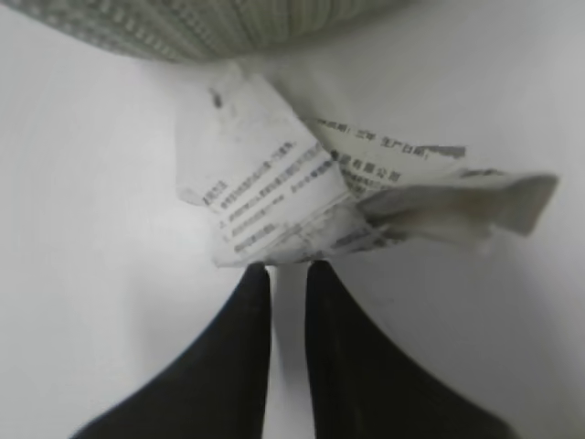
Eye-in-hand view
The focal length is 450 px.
- By how much should the gripper move forward to bring its tips level with the waste paper seen at (311, 187)? I need it in inches.
- 0.3 inches
- Please give the horizontal and the vertical move that line up the jaws with the waste paper seen at (311, 187). I need it in inches.
- right: 0.2 inches, up: 1.1 inches
